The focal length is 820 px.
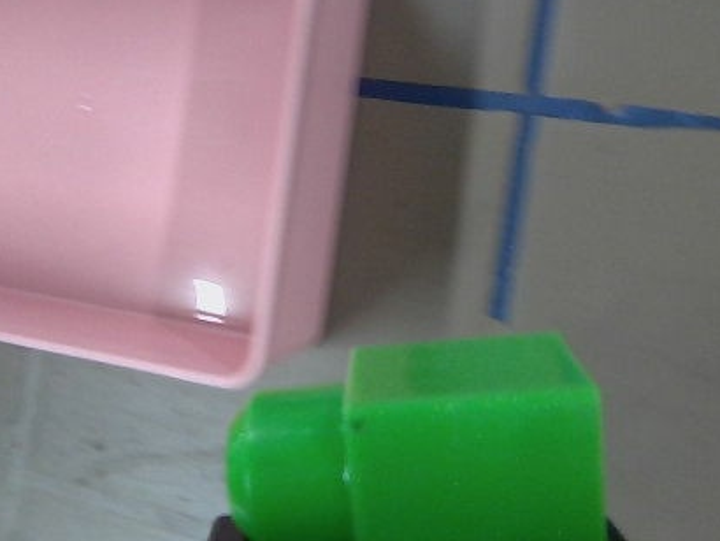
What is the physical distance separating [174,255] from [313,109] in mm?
154

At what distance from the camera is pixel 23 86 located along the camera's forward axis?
18.47 inches

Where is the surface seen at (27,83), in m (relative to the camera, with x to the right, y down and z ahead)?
(-0.192, -0.108, 0.469)

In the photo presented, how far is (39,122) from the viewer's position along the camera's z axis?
18.30 inches

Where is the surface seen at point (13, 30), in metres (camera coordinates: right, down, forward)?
(-0.202, -0.140, 0.472)

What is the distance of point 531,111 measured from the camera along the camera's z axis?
0.391 m

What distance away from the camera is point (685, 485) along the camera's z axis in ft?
1.198

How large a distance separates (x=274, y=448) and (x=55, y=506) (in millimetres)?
377

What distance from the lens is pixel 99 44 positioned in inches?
18.10

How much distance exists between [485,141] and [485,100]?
2.0 centimetres

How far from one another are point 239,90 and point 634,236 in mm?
215

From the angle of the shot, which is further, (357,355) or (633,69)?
(633,69)

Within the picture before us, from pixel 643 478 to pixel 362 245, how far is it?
0.170 meters

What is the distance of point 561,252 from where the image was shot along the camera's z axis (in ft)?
1.264

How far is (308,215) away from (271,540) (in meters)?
0.219

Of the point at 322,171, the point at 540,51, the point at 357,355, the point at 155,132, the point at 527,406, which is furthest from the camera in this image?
the point at 155,132

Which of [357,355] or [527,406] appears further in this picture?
[357,355]

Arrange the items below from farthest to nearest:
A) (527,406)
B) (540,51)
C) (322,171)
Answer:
(540,51)
(322,171)
(527,406)

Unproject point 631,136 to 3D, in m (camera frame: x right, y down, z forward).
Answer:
(0.125, -0.062, 0.378)

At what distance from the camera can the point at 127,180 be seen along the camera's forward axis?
0.453 metres

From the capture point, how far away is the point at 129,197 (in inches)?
17.83

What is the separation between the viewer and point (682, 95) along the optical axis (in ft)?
1.222

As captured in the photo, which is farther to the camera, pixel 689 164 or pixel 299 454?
pixel 689 164
